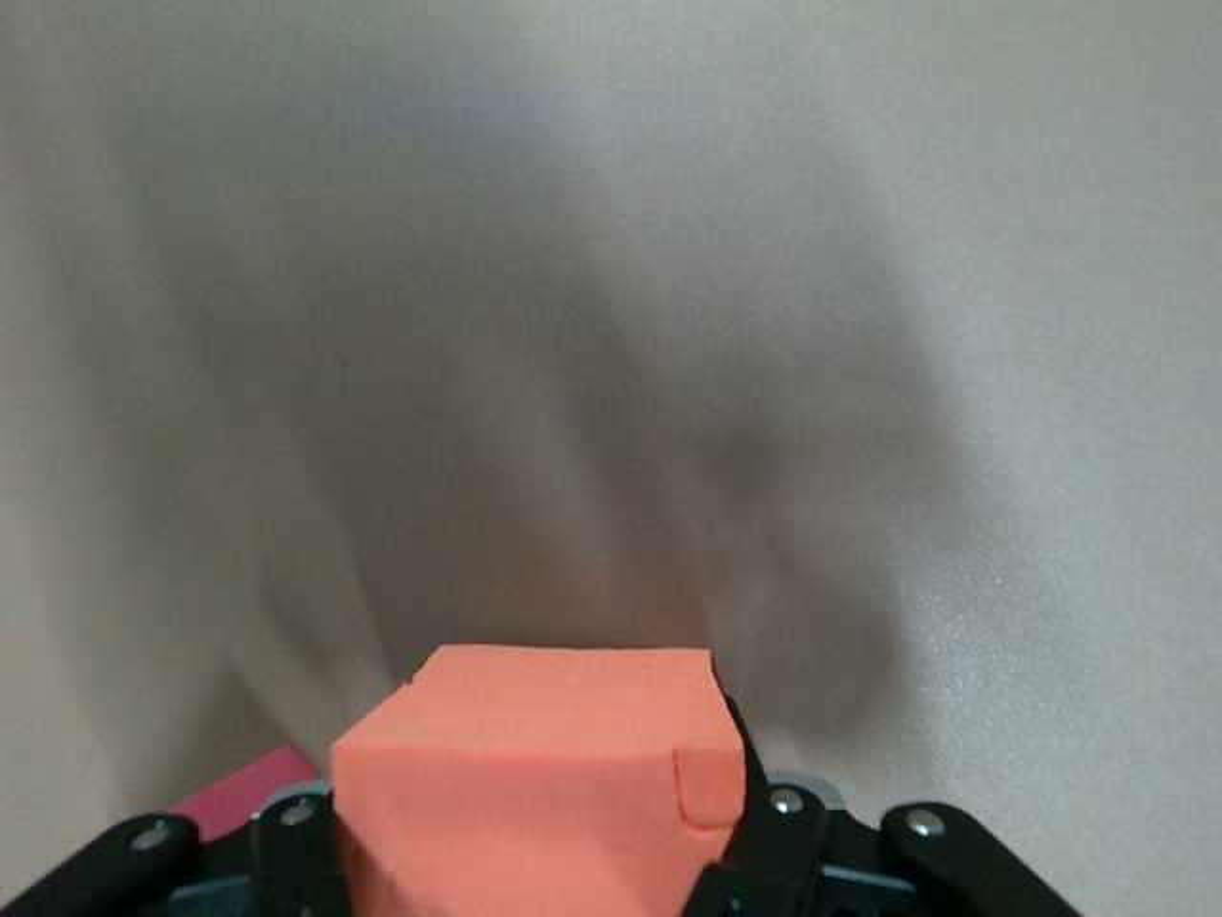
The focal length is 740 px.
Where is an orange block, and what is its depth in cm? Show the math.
Location: (524, 782)
Edges: (335, 781), (743, 781)
Apparent size = 743 − 335 = 408 px
Actual size ≈ 6.0 cm
Depth = focal length × actual size / apparent size = 740 × 6.0 / 408 = 10.9 cm
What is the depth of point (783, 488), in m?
0.15
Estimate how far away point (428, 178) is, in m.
0.17
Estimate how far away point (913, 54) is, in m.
0.15
